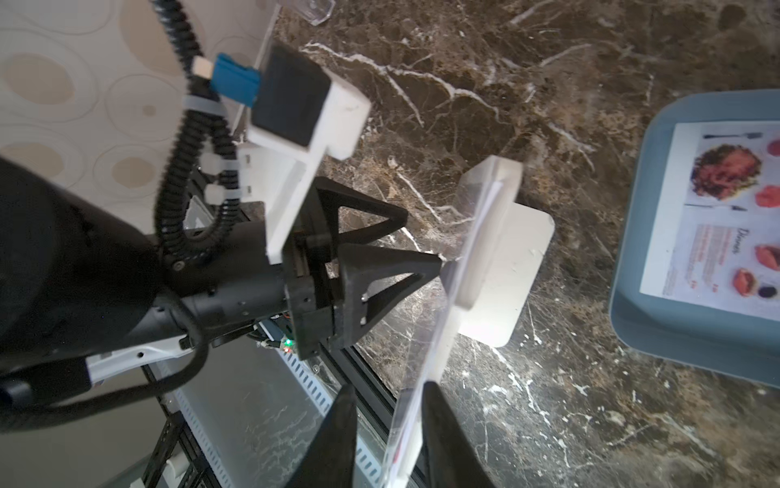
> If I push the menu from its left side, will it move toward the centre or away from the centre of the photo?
away from the centre
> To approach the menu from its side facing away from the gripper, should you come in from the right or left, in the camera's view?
right
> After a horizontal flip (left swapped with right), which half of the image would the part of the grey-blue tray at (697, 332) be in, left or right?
left
